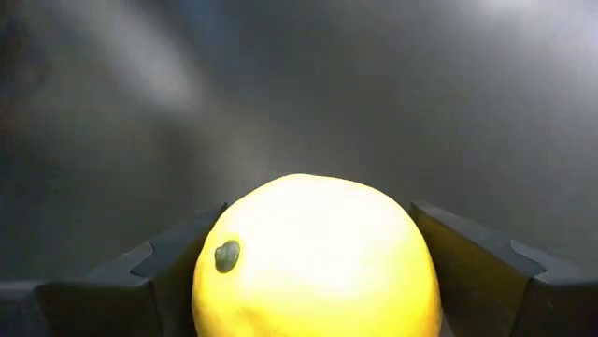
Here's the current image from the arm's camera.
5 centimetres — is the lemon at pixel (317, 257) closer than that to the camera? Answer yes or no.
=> No
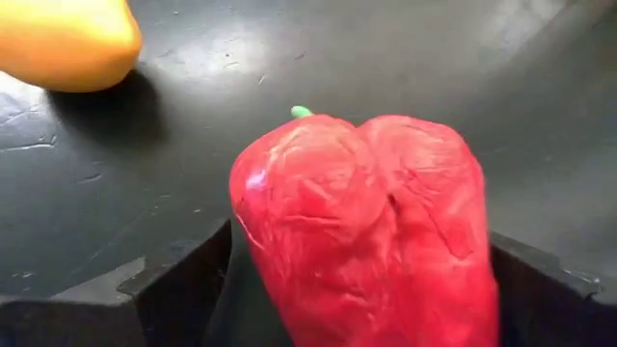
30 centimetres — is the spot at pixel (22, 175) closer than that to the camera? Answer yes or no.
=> Yes
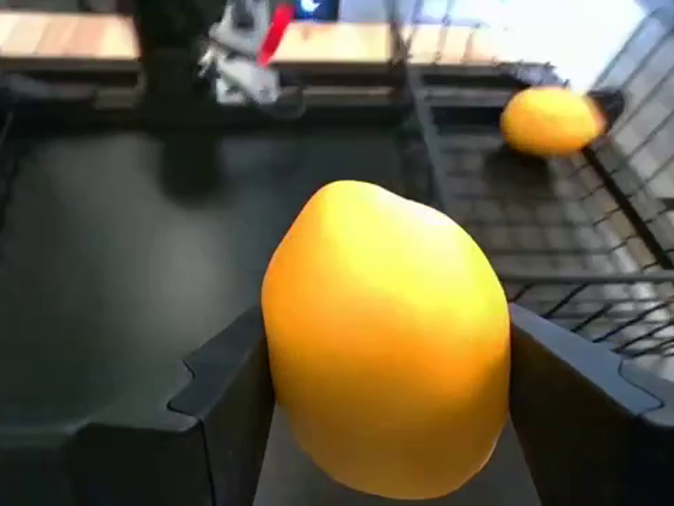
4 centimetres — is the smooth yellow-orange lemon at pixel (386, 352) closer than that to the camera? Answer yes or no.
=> No
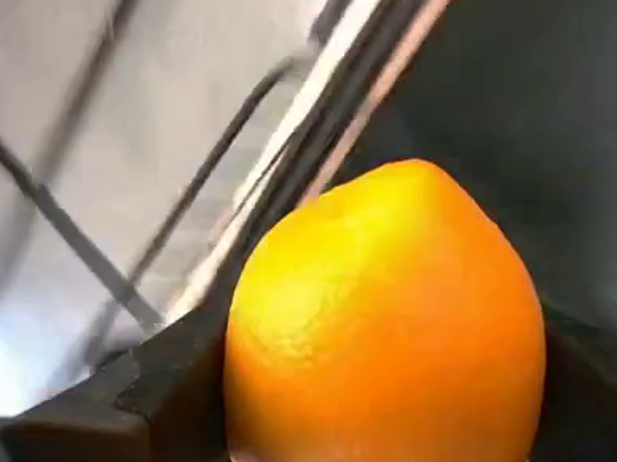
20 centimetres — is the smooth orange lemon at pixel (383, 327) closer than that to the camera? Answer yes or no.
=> Yes
